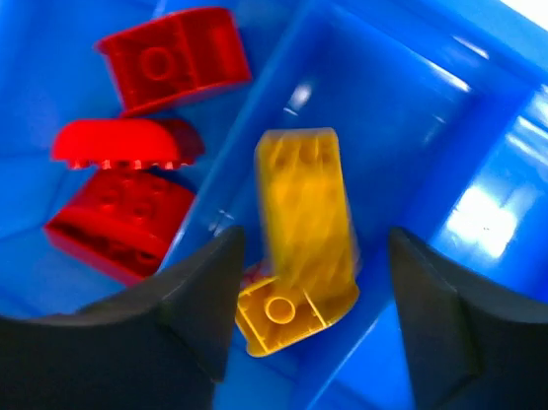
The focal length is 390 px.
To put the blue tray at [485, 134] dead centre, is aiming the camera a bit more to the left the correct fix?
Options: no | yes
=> no
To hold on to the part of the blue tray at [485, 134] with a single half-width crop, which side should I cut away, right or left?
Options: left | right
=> left
